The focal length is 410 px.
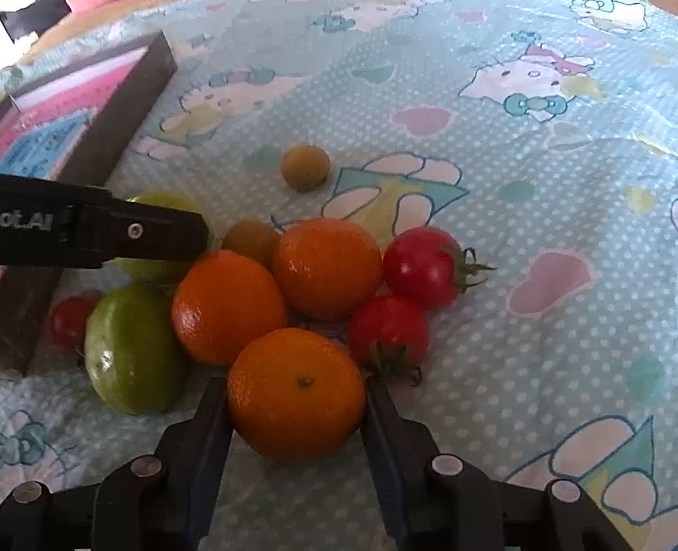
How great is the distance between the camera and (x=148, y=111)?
26.4cm

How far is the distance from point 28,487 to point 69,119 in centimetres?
33.6

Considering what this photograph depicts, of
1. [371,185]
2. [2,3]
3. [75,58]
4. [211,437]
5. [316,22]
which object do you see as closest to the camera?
[211,437]

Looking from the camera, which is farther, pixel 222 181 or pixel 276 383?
pixel 222 181

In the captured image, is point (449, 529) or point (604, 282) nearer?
point (449, 529)

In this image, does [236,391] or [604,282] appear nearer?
[236,391]

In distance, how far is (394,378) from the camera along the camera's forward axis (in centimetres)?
13.3

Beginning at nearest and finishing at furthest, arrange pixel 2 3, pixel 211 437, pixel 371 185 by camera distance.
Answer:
1. pixel 211 437
2. pixel 371 185
3. pixel 2 3

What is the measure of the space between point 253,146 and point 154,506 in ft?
0.64

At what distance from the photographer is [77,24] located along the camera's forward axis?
1.863 ft

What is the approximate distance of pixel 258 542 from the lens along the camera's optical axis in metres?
0.10

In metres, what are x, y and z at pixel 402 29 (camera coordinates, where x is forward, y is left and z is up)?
(0.283, -0.056, 0.198)

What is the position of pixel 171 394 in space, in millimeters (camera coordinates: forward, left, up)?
(137, 61, -44)

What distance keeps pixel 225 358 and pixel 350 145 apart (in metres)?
0.13

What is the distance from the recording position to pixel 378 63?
25.4cm

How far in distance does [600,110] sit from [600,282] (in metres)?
0.14

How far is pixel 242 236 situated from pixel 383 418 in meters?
0.10

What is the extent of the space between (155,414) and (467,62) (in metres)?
0.28

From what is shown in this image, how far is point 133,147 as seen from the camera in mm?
238

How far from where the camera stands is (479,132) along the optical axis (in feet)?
0.66

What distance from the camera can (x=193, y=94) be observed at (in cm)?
26.8

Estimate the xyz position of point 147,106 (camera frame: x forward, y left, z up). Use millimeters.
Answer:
(267, 143, 131)

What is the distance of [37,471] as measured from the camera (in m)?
0.12
